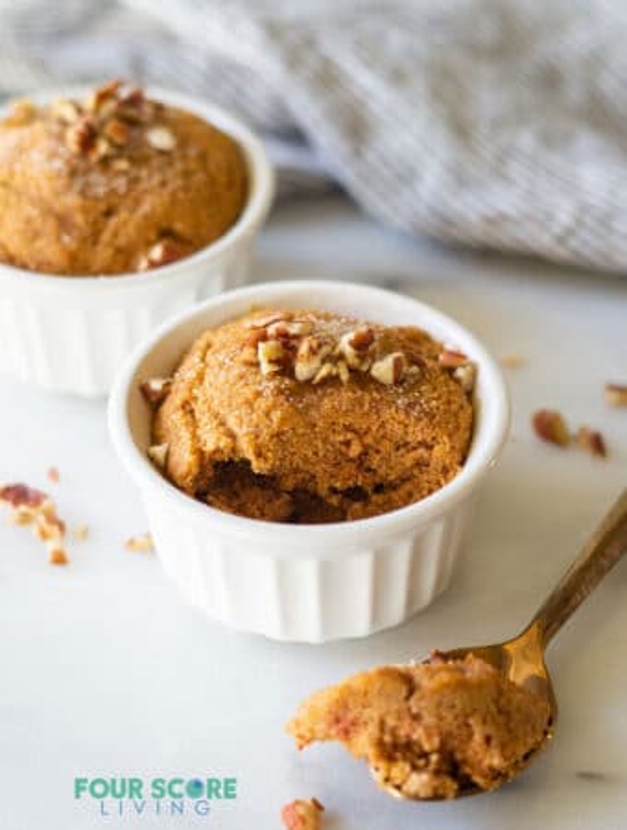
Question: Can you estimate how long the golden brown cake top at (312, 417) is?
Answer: About 2.9 in

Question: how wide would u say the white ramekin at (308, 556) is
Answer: About 3.3 in

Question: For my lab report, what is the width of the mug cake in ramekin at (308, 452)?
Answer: About 3.4 in

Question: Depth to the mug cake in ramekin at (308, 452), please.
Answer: About 16.3 in

